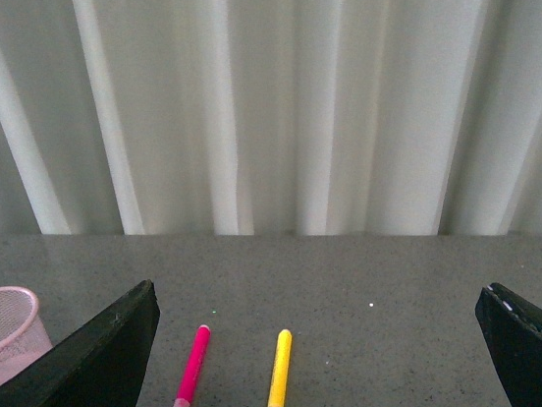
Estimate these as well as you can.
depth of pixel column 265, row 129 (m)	0.587
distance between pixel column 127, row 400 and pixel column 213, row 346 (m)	0.378
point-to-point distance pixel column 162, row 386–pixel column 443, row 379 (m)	0.288
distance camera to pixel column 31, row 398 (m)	0.063
